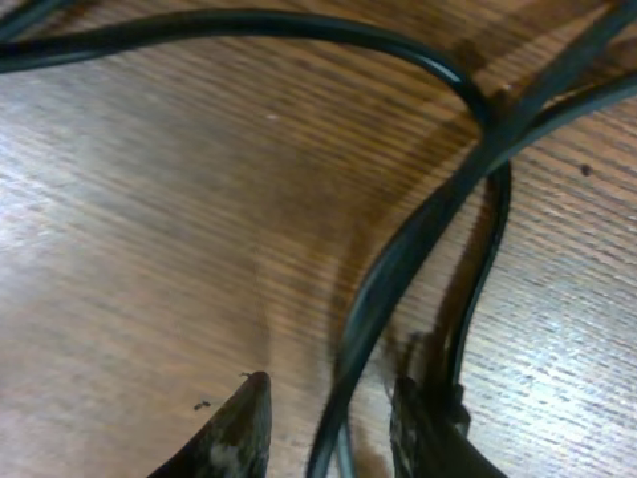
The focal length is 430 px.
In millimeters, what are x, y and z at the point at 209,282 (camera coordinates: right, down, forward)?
(-25, 10, 98)

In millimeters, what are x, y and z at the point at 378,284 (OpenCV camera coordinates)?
(13, 10, 92)

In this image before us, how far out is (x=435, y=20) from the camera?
73mm

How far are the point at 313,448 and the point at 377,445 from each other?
0.02 metres

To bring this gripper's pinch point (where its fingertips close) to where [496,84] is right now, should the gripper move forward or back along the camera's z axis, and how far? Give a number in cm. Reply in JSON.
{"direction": "back", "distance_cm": 1.9}

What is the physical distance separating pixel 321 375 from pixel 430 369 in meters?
0.03

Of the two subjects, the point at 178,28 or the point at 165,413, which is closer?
the point at 178,28

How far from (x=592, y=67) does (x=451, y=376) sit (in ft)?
0.22

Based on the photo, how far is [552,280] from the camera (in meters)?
0.09

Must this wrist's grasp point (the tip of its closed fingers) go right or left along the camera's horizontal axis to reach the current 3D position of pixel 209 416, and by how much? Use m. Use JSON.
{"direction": "left", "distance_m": 0.032}

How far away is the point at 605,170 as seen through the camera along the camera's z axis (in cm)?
7.8

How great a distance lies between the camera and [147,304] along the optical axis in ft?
0.34

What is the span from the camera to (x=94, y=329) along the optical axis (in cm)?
10.8

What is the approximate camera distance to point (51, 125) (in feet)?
0.30

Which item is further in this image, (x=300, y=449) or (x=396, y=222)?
(x=300, y=449)

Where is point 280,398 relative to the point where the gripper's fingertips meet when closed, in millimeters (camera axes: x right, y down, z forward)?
(-13, 5, 13)

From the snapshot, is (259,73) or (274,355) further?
(274,355)

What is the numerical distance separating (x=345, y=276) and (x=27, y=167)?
2.87 inches

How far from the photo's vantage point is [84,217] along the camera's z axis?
97 millimetres

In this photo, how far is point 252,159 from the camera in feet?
0.28

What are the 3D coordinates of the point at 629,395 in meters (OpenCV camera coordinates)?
(0.070, 0.035, 0.094)

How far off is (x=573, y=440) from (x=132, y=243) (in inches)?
4.45

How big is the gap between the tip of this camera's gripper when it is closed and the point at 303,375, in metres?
0.01

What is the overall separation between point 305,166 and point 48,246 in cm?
6.4

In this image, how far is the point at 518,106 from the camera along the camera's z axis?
7.5 cm
